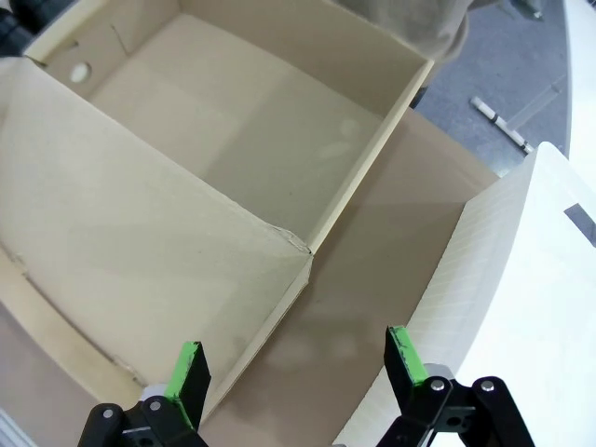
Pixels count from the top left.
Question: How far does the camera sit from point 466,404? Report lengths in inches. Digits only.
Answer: 3.3

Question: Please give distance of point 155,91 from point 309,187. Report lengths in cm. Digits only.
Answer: 21.3

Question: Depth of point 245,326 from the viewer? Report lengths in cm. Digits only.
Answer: 22.2

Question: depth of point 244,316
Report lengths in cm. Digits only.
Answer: 22.0

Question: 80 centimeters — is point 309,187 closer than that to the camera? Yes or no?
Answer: Yes.

